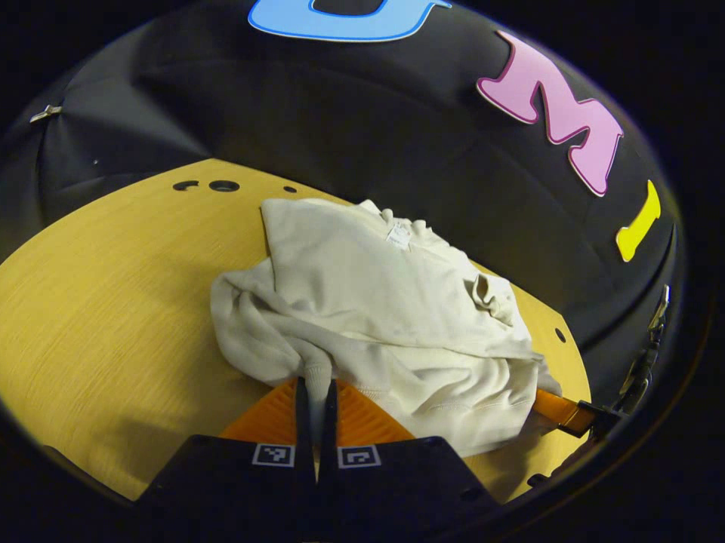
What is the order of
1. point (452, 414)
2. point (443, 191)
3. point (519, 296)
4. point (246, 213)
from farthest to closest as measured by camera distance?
point (519, 296) → point (443, 191) → point (246, 213) → point (452, 414)

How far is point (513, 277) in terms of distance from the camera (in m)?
0.519

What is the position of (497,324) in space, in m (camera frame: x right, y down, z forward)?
(0.207, 0.087, 0.318)

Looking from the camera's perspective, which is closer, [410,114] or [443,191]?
[410,114]

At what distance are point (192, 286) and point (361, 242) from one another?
0.640ft

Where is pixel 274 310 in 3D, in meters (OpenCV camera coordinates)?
(-0.062, 0.032, 0.162)

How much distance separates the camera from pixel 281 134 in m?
0.352

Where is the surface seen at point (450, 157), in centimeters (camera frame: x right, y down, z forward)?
(15.5, -21.3, 34.4)

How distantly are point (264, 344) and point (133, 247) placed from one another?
0.200 m

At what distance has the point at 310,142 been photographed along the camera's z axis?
364 millimetres

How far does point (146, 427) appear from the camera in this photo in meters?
0.070

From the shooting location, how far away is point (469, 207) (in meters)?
0.412

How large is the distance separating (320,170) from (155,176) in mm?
320

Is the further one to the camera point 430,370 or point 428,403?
point 430,370

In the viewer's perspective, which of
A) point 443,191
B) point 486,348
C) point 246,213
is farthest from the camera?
point 443,191

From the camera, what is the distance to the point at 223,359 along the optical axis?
0.463 ft

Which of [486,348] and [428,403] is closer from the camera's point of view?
[428,403]

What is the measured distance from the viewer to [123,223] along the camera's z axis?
0.183 meters

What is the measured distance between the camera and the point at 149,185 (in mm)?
262

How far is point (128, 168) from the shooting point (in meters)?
0.303

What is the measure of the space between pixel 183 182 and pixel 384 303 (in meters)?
0.397

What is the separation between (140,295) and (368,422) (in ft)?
0.675

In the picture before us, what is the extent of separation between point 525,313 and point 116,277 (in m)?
0.667
